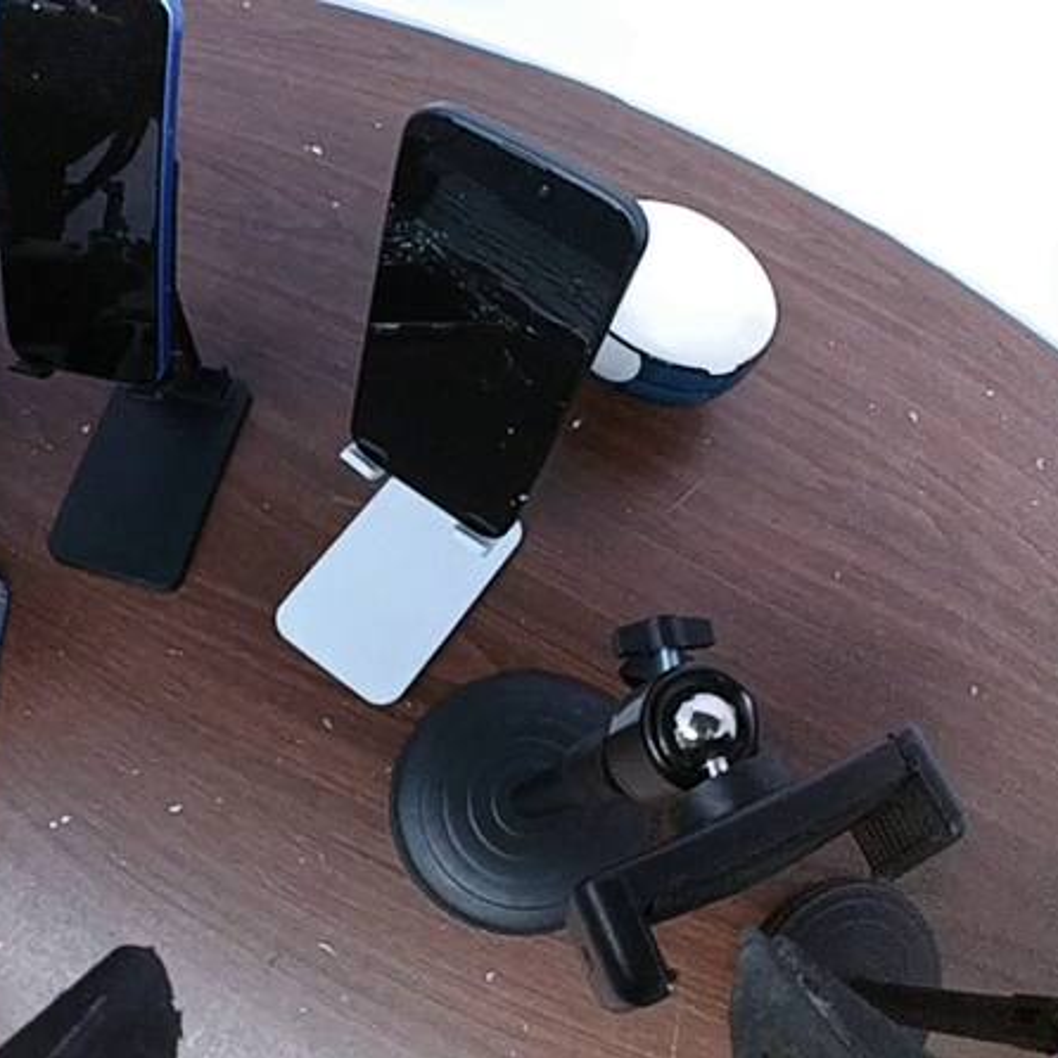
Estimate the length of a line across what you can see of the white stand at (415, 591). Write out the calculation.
True size: about 6.6 cm
Edges: (342, 534), (456, 623)
Size in pixels = sqrt((456 - 342)^2 + (623 - 534)^2) = 145 px
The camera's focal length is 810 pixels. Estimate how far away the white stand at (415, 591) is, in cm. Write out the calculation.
Distance from the camera = focal length * true size / size in pixels = 810 * 6.6 / 145 = 36.9 cm
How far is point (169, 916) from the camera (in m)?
0.302
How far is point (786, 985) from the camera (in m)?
0.075
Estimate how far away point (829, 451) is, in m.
0.418
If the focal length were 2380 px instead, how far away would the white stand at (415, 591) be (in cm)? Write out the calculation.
Distance from the camera = focal length * true size / size in pixels = 2380 * 6.6 / 145 = 108.3 cm
